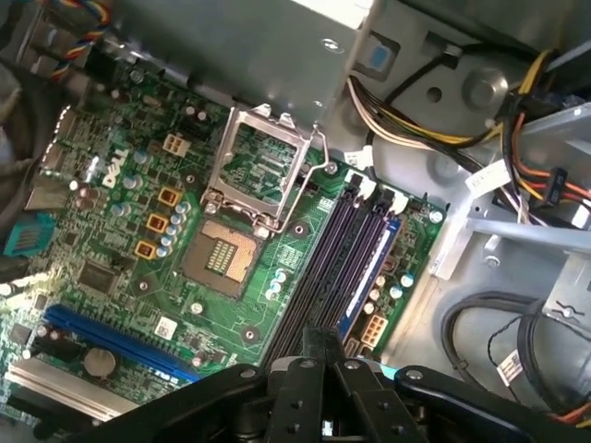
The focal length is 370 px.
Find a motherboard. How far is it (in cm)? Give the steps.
Position in the image: (210, 235)
Opposite edges: (51, 233), (385, 341)
Apparent span = √((385 - 51)² + (341 - 233)²) = 351 px
True span ≈ 22.6 cm
Distance from the camera = focal length × true span / apparent span = 370 × 22.6 / 351 = 23.8 cm
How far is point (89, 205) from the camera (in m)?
0.229
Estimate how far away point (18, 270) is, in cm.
22.6
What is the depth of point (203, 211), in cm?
22.8
